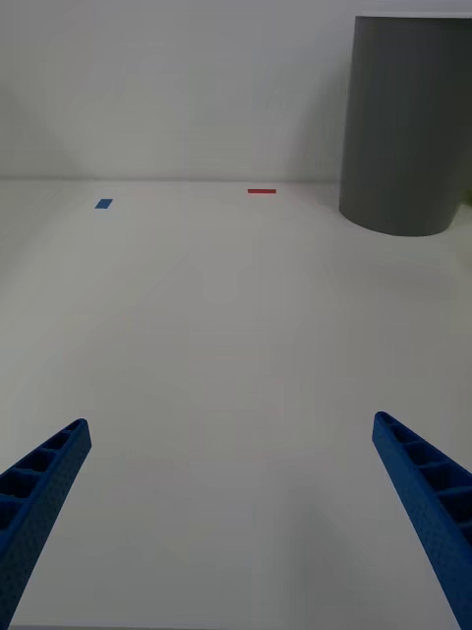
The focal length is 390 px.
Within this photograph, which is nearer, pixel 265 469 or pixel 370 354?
pixel 265 469

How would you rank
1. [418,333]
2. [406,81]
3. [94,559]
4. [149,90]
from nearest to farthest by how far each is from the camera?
[94,559]
[418,333]
[406,81]
[149,90]

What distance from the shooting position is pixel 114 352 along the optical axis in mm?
327

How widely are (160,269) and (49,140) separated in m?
0.373

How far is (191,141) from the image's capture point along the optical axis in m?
0.618

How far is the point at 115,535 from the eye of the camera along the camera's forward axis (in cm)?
21.1

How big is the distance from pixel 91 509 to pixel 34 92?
0.620m

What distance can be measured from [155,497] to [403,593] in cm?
13.9

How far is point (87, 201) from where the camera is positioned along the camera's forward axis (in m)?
0.589

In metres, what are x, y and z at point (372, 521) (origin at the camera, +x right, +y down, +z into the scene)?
(0.078, 0.116, 0.217)

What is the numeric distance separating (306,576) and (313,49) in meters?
0.615

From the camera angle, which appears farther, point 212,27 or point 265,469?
point 212,27

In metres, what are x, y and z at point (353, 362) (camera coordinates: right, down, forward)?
(0.098, 0.038, 0.318)

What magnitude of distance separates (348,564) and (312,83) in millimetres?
597

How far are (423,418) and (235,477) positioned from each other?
14.1 cm

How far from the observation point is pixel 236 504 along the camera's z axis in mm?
225

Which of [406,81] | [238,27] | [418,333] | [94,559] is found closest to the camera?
[94,559]

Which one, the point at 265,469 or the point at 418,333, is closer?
the point at 265,469

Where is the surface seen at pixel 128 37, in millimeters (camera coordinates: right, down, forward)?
(-149, -390, 535)

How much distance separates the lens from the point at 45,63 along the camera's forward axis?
1.829ft

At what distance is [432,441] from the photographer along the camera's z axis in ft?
0.848

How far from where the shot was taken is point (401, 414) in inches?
10.84

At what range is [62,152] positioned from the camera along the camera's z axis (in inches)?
25.04
